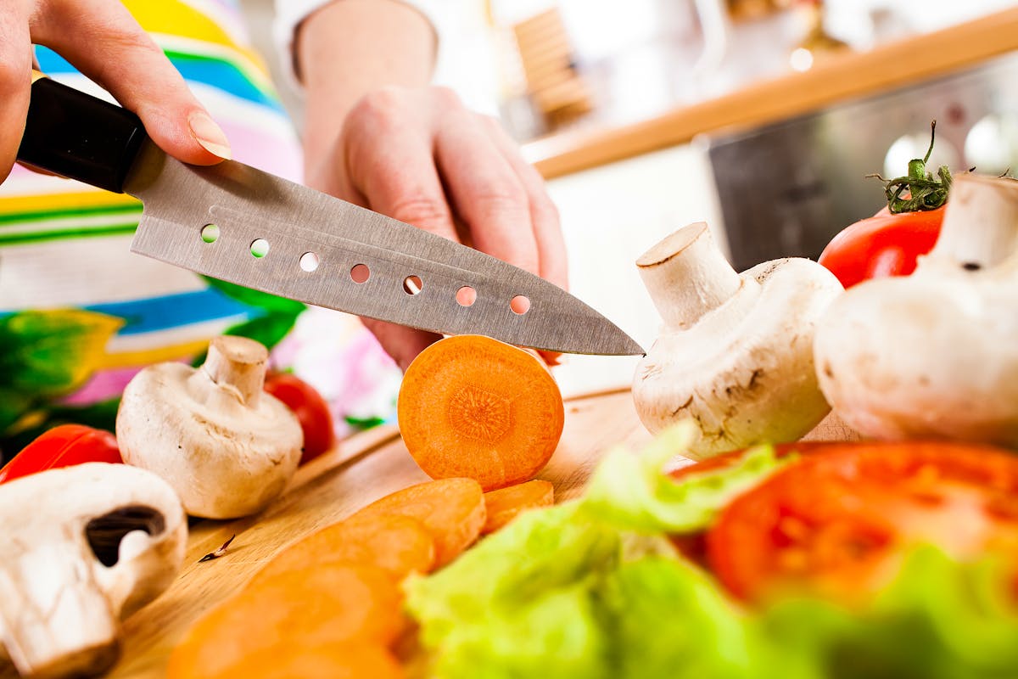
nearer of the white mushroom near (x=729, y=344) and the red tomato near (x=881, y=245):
the white mushroom
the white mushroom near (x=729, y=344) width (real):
5.5 cm
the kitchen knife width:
3.3 cm
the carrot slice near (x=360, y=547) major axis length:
4.1 cm
